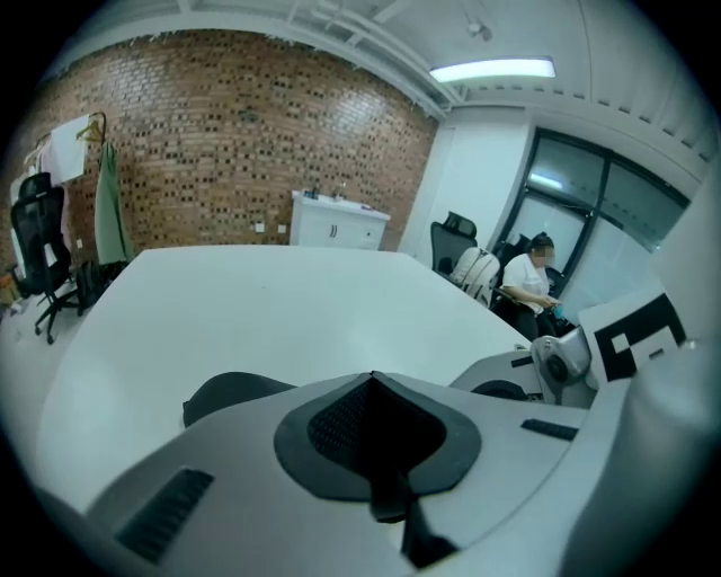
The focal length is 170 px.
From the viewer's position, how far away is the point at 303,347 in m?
0.18

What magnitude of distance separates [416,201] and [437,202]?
384mm

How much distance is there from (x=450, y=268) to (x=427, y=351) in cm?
112.4

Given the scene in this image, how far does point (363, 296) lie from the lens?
11.63 inches

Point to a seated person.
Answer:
(530, 283)

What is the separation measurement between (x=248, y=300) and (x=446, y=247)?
129.6 centimetres

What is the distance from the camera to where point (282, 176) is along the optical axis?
1416 millimetres

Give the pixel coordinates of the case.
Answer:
[231, 396]

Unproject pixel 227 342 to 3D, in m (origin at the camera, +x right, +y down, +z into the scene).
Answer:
(-0.151, 0.060, 0.151)

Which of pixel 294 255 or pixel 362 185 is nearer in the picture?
pixel 294 255

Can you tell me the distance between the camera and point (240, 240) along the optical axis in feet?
5.01

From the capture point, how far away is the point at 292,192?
1.55 meters

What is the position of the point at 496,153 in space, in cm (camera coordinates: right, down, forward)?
(147.1, -151.1, 134.3)

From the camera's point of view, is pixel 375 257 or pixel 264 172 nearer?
pixel 375 257

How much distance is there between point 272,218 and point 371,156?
4.404 ft

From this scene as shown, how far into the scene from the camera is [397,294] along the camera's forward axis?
0.33m

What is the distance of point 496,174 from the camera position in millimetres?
1411

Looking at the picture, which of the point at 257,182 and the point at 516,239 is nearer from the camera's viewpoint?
the point at 257,182

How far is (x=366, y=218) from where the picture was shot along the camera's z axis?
5.479ft
